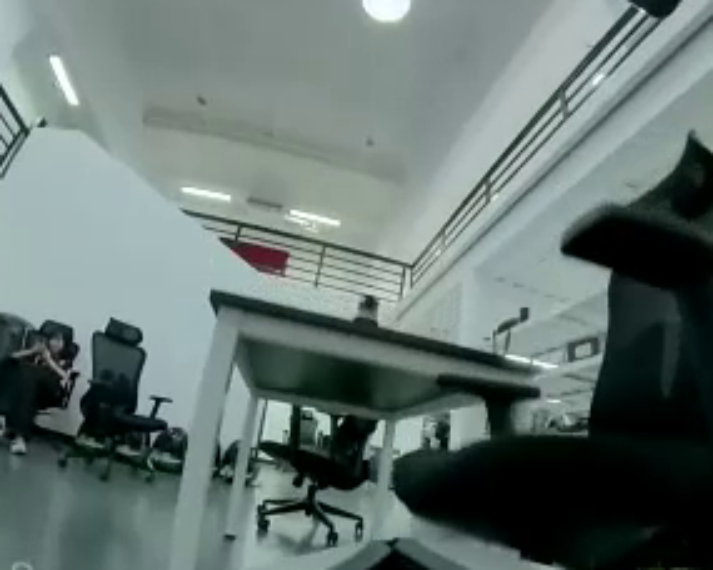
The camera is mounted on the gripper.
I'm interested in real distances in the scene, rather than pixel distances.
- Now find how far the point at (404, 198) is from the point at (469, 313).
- roughly 486 cm
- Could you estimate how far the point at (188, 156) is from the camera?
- roughly 749 cm
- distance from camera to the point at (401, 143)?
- roughly 656 cm
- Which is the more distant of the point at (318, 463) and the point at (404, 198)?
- the point at (404, 198)
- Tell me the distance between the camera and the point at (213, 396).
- roughly 68 cm
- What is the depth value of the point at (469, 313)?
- roughly 338 cm
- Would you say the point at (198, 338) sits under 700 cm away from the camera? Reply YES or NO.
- YES
